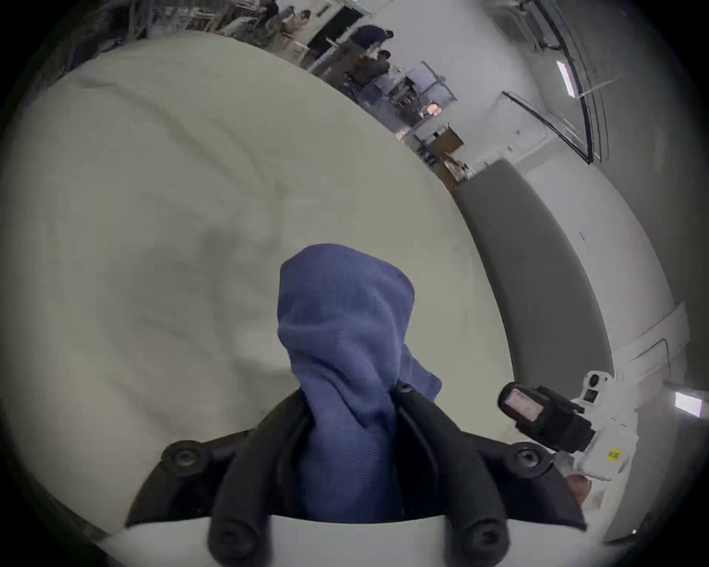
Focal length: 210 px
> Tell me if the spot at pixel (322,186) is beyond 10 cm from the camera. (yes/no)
Yes.
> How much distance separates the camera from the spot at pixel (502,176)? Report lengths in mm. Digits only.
1028
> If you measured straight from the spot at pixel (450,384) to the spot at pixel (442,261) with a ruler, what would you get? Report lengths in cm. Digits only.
34.1
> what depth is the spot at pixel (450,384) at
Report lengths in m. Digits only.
0.350
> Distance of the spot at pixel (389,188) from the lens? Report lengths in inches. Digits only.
21.0
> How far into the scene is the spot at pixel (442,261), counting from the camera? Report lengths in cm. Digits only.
56.4
